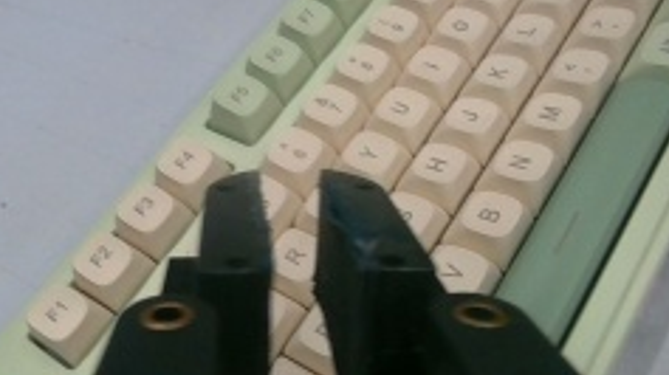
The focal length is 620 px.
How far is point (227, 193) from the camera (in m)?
0.110
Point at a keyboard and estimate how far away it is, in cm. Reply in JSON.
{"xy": [503, 69], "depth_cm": 17.9}
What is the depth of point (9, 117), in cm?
28.1
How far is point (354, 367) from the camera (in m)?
0.090
